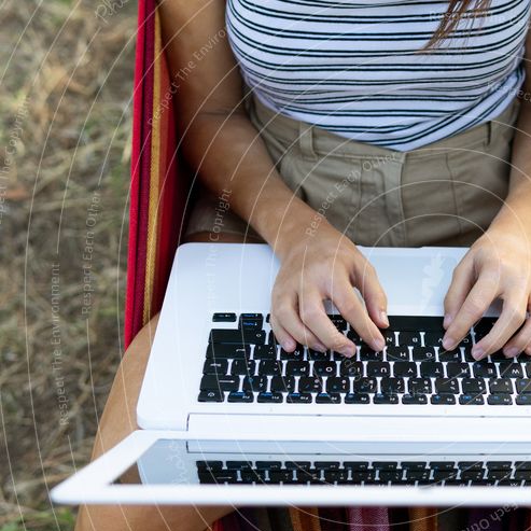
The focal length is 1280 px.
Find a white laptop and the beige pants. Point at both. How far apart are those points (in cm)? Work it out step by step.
White laptop: at (395, 405), depth: about 83.7 cm
Beige pants: at (385, 183), depth: about 98.6 cm
Offset across the image: about 16.1 cm
Depth offset = 98.6 - 83.7 = 14.9 cm
Total distance = sqrt(offset across the image^2 + depth offset^2) = sqrt(16.1^2 + 14.9^2) = 21.9 cm
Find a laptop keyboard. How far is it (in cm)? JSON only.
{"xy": [392, 367], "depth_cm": 86.3}
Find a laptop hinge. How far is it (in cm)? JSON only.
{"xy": [399, 427], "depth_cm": 82.4}
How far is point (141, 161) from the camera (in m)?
0.898
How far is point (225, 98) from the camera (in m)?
0.994
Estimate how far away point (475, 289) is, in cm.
87.4
